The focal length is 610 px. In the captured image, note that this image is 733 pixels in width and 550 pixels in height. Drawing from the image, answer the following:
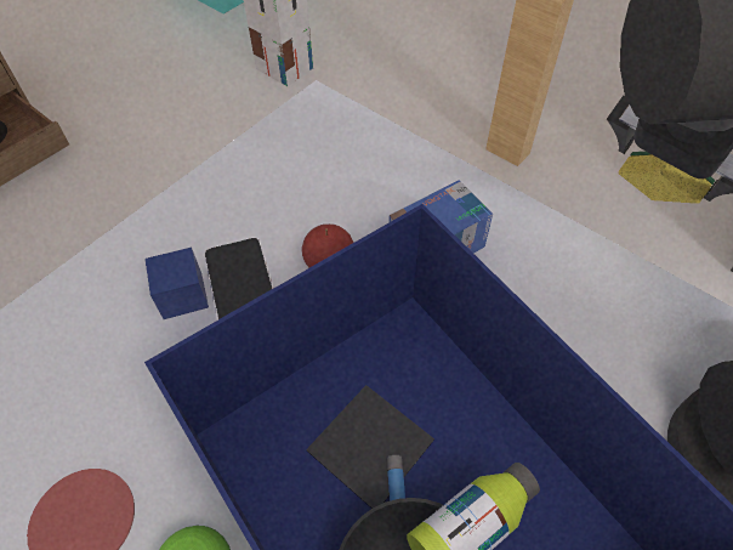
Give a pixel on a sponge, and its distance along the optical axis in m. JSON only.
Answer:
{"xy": [663, 180], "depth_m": 0.701}

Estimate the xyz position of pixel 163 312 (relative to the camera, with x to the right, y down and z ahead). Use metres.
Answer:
(-0.239, 0.044, 0.731)

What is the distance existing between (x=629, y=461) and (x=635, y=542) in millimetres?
118

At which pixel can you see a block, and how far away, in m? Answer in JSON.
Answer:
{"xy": [176, 283], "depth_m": 0.707}

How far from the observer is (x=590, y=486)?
2.010 feet

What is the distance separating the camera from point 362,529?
1.780ft

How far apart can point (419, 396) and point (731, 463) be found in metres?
0.30

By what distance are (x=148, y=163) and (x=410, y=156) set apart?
1.13 m

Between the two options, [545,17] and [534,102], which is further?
[534,102]

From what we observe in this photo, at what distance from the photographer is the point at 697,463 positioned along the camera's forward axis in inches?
23.69

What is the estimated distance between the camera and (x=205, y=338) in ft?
1.79

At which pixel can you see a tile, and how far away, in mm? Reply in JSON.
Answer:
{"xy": [369, 446], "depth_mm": 645}

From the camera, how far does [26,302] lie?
0.76m

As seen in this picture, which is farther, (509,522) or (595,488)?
(595,488)

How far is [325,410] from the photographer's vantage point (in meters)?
0.67

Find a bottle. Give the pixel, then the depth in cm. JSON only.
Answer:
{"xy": [473, 520], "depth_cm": 47.1}

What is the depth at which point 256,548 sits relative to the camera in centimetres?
43.8

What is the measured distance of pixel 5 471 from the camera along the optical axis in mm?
642

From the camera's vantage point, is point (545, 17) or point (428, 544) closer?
point (428, 544)

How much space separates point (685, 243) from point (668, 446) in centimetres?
130.2

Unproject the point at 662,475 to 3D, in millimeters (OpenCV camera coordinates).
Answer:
(243, 164, 499)
